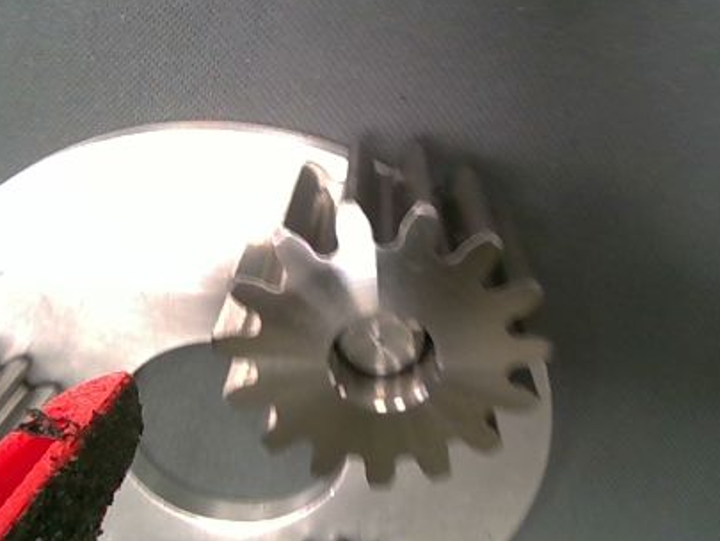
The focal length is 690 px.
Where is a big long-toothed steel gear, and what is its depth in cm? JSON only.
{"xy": [367, 326], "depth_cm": 10.4}
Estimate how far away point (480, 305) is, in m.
0.099
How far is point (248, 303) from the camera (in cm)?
9.7
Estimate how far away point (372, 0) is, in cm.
11.9
